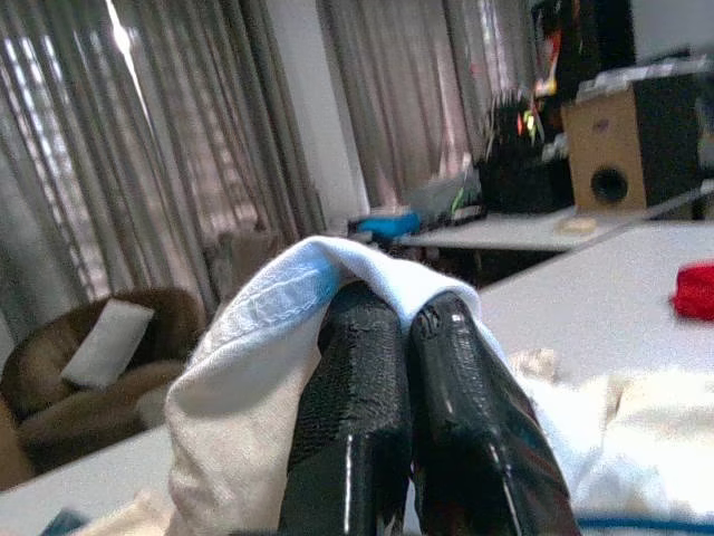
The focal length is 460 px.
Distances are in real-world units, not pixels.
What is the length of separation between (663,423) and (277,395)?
0.427 metres

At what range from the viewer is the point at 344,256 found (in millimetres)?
91

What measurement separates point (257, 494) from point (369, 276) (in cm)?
5.7

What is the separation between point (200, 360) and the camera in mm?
105

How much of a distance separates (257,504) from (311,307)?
0.153ft

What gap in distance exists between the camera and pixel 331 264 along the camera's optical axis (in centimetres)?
9.4

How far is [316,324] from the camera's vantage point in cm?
9.8

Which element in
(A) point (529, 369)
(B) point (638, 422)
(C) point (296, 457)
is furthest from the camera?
(A) point (529, 369)

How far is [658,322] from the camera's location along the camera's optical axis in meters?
0.642

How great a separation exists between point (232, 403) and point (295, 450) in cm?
4.7

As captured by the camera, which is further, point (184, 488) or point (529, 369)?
point (529, 369)

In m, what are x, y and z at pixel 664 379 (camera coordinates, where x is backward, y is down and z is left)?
(-0.437, 0.108, -0.295)

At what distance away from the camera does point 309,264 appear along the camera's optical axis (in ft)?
0.310

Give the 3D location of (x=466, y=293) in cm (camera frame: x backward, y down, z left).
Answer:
(-9.8, 0.5, -2.3)

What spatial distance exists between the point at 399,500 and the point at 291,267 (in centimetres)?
5.1

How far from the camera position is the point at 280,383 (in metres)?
0.104

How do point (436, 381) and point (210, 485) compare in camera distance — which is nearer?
point (436, 381)

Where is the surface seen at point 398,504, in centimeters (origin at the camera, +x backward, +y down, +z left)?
(-6.2, 3.3, -0.5)

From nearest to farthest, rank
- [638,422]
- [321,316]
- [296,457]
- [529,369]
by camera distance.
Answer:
[296,457] → [321,316] → [638,422] → [529,369]

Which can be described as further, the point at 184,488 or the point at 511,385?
the point at 184,488

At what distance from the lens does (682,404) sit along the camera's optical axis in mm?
402

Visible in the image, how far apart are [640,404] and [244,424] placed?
0.435 meters

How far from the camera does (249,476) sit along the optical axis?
0.103 meters
